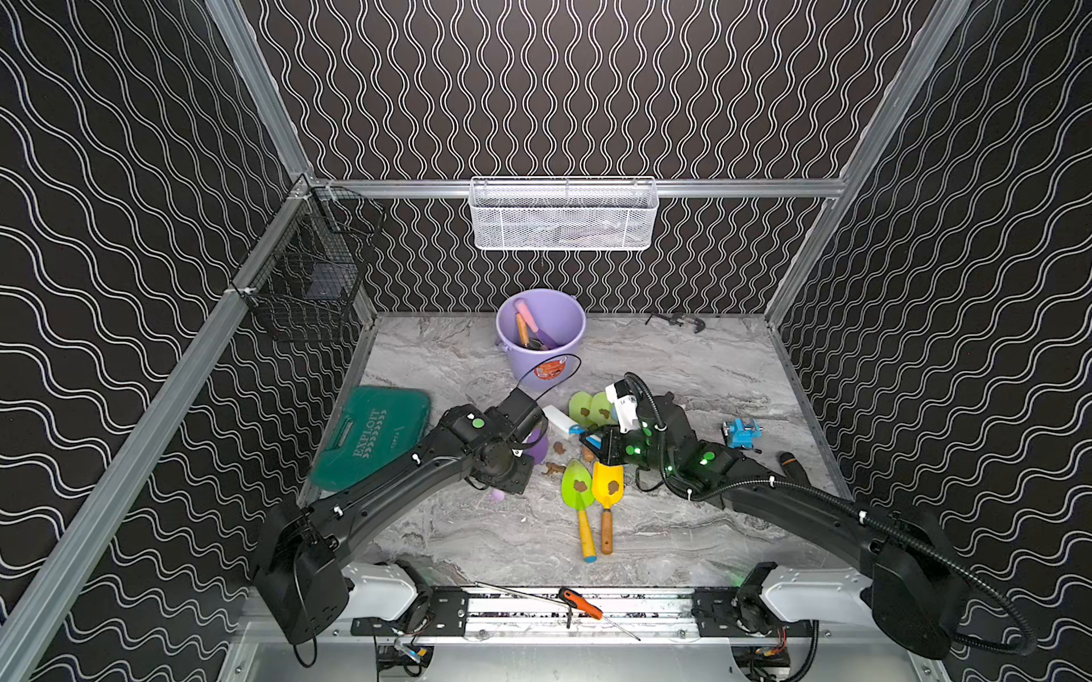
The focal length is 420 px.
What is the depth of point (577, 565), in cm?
81.8
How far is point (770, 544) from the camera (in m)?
0.84
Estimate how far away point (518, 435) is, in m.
0.63
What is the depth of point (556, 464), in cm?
94.5
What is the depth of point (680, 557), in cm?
82.4
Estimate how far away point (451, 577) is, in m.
0.80
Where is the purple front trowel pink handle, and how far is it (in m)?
(546, 340), 1.128 m
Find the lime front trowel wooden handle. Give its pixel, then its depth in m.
(523, 329), 1.041 m
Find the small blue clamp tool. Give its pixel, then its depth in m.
(743, 435), 0.944 m
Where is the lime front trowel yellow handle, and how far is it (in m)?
(576, 486), 0.909 m
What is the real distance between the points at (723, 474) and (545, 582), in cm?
42.2
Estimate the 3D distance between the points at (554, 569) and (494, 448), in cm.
39.4
